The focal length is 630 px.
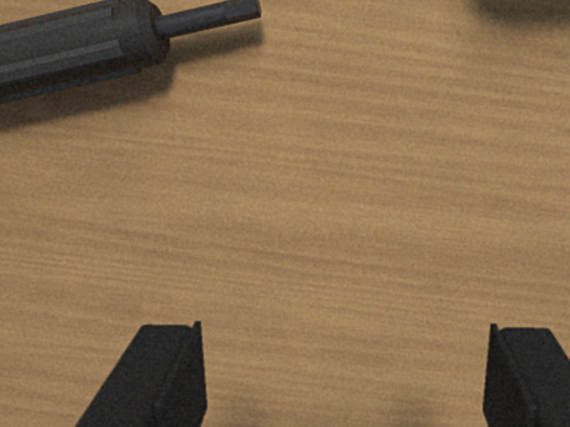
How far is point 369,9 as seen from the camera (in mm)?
201

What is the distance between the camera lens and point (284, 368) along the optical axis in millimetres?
241

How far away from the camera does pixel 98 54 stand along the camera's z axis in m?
0.195

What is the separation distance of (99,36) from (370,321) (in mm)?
132

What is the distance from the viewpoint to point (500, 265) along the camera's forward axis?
0.218 m

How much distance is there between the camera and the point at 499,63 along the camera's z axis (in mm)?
200

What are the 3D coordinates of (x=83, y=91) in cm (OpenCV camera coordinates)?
(-6.8, -4.1, 22.1)

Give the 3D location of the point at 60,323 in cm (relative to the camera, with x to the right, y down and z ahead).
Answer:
(-8.5, 4.2, 24.8)

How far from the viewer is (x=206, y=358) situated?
0.244m

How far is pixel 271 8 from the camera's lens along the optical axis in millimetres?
205

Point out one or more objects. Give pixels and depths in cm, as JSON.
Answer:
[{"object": "screwdriver", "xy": [64, 49], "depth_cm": 19.6}]

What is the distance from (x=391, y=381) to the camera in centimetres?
23.6
